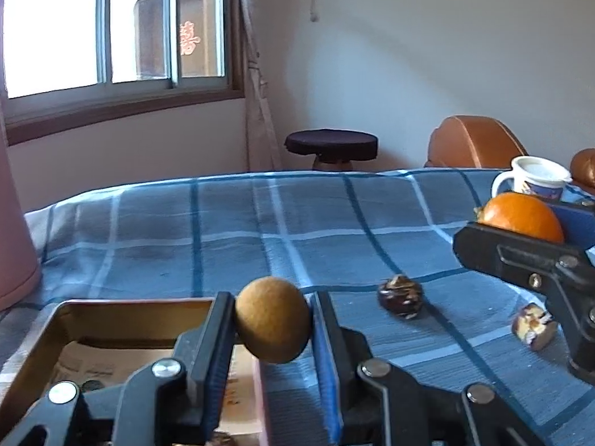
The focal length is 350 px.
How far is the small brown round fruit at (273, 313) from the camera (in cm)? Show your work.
True span ≈ 2.8 cm
Edge pixels: (273, 277), (273, 363)
Span in the image = 363 − 277 = 86 px
Distance from the camera = focal length × true span / span in the image = 350 × 2.8 / 86 = 11.4 cm
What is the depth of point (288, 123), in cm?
265.0
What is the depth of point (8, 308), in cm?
27.7
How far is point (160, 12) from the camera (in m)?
1.593
